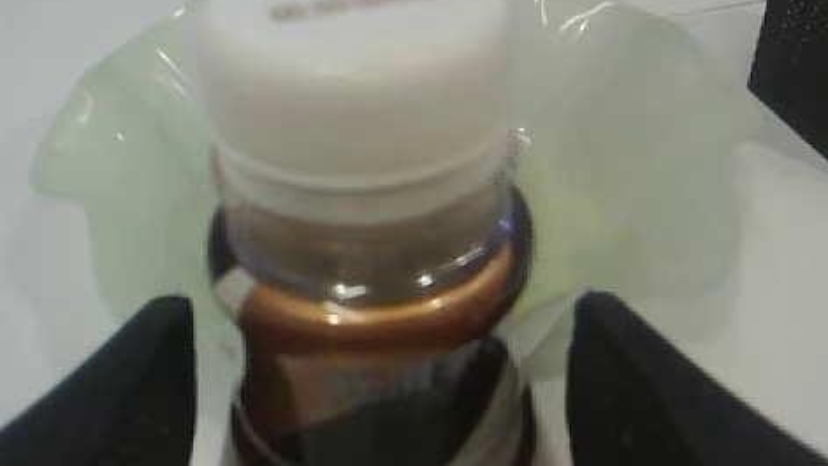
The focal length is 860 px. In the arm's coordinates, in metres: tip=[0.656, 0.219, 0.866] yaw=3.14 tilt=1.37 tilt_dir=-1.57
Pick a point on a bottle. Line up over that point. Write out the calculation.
Bottle: pixel (387, 454)
Where the gripper would land: (384, 356)
Offset right in the picture: about 0.000 m
Offset up in the picture: about -0.024 m
Picture right, in the arm's axes = (cos(yaw), sin(yaw)) = (cos(3.14), sin(3.14)) = (-1.000, 0.002)
Picture up, in the arm's axes = (-sin(yaw), cos(yaw)) = (-0.002, -1.000)
Move = offset right * picture right + offset up * picture up = 0.000 * (-1.000, 0.002) + (-0.024) * (-0.002, -1.000) = (0.000, 0.024) m
New position = tip + move = (0.656, 0.219) + (0.000, 0.024) = (0.656, 0.243) m
Length of the move = sqrt(0.000^2 + 0.024^2) = 0.024 m
Lined up before moving (within 0.02 m)? 0.024 >= 0.02, so no
